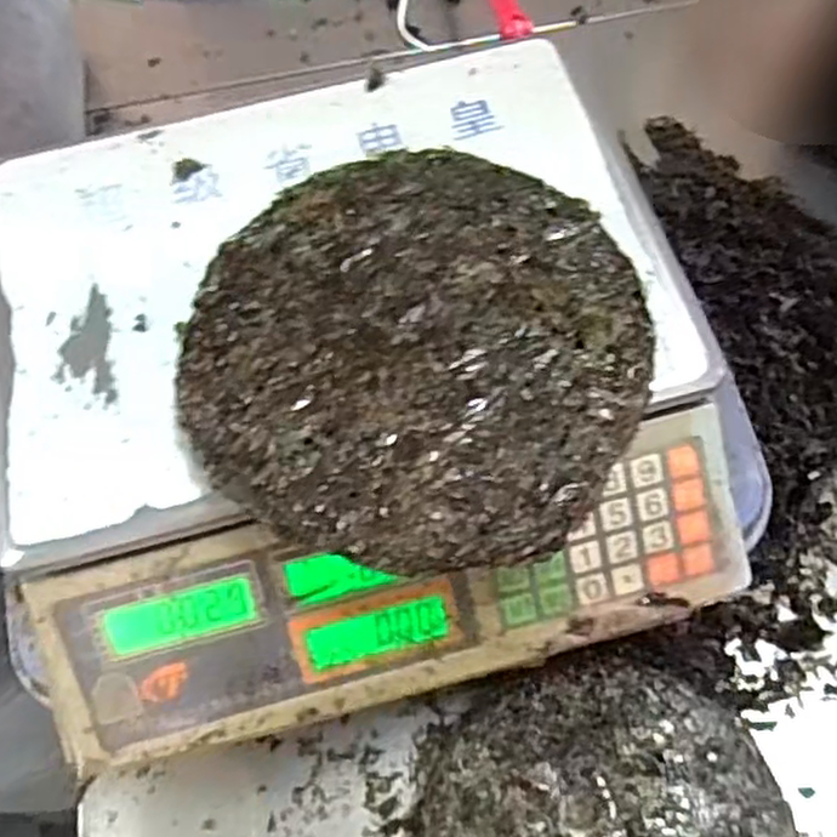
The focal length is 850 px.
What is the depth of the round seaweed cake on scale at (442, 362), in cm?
37.2
